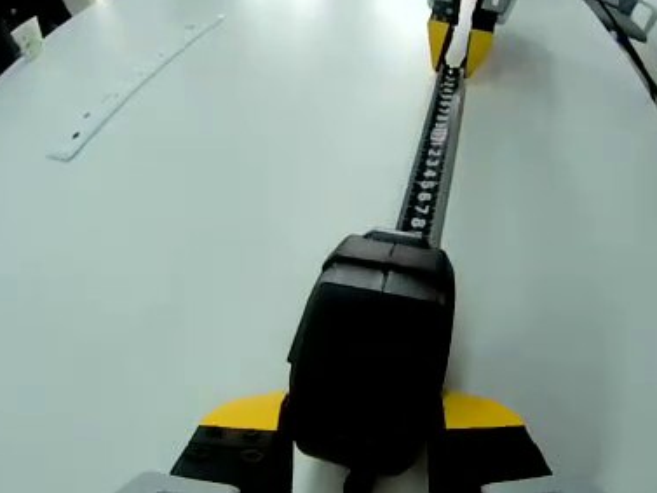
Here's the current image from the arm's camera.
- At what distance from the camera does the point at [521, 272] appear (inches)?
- Estimated at 7.6 inches.
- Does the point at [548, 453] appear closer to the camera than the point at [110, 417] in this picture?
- yes
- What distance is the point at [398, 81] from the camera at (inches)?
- About 12.0 inches from the camera.
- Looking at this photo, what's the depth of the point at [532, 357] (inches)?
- About 6.5 inches.
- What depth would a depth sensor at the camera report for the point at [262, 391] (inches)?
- The camera is 6.7 inches from the point at [262, 391].
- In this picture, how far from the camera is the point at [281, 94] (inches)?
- I'd say 11.9 inches.
